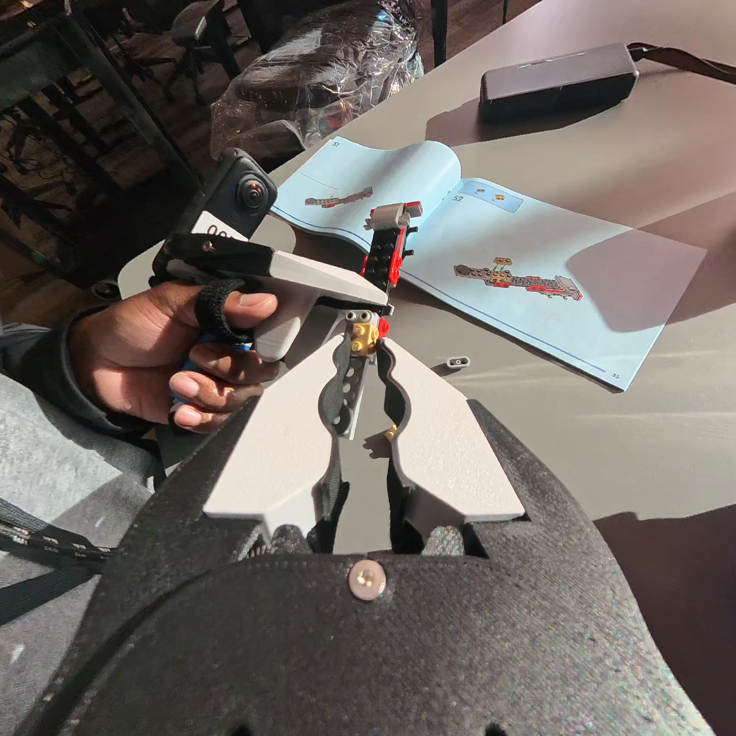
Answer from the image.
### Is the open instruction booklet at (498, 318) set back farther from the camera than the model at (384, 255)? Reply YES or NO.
YES

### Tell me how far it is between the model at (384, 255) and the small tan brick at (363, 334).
2 in

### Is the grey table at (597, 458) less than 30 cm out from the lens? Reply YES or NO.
YES

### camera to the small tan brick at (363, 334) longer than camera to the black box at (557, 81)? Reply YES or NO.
NO

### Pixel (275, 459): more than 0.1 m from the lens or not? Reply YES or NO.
NO

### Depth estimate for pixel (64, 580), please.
6 in

